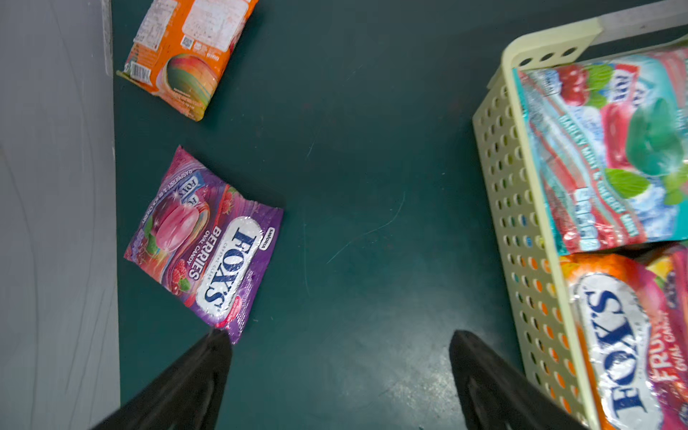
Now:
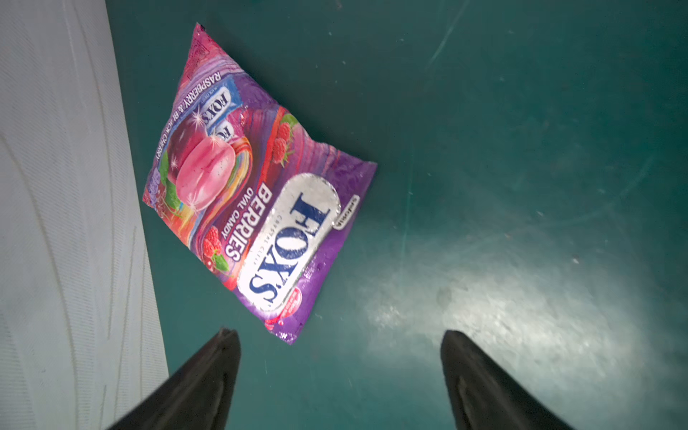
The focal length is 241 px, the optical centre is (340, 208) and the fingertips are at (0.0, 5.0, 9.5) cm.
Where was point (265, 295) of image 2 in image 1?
[216, 302]
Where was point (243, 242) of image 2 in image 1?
[202, 264]
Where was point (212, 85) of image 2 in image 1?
[186, 176]
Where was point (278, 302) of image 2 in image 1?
[225, 307]
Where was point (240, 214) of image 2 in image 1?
[200, 247]
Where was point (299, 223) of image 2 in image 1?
[238, 246]
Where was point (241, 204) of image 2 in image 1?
[201, 241]
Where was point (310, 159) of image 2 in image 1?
[243, 208]
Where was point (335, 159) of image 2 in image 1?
[257, 207]
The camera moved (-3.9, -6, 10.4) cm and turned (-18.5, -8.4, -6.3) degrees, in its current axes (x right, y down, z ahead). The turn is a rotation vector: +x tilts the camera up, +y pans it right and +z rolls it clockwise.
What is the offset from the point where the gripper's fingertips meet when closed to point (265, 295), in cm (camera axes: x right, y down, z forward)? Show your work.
Match in image 1: (216, 302)
Lens distortion: small
With the camera's turn undone = (216, 302) rotated by (18.5, 8.4, 6.3) degrees = (259, 206)
Shift in y = 206 - 295 = -89 px
Pixels from centre = 206 - 208 = -2 px
Depth = (focal length · move down - pixels from centre · move ahead) / shift = (241 · (-6) - (-2) · 10.4) / (-89) = (-1446 - (-20.8)) / (-89) = -1425.2 / (-89) = 16.0 cm
Right of the camera ≈ -5.0 cm
Down from the camera ≈ 5.4 cm
From the fingertips = (right, down, depth) - fingertips = (-5.0, 5.4, 16.0) - (0.0, 5.0, 9.5) = (-5.0, 0.4, 6.5) cm
Between the fingers? no
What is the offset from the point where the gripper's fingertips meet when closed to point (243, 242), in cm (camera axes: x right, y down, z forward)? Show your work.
Match in image 1: (202, 264)
Lens distortion: small
With the camera's turn undone = (202, 264) rotated by (18.5, 8.4, 6.3) degrees = (246, 172)
Shift in y = 172 - 242 = -70 px
Pixels from centre = 172 - 208 = -36 px
Depth = (focal length · move down - pixels from centre · move ahead) / shift = (241 · (-6) - (-36) · 10.4) / (-70) = (-1446 - (-374.4)) / (-70) = -1071.6 / (-70) = 15.3 cm
Right of the camera ≈ -6.2 cm
Down from the camera ≈ 2.0 cm
From the fingertips = (right, down, depth) - fingertips = (-6.2, 2.0, 15.3) - (0.0, 5.0, 9.5) = (-6.2, -3.0, 5.8) cm
Between the fingers? no
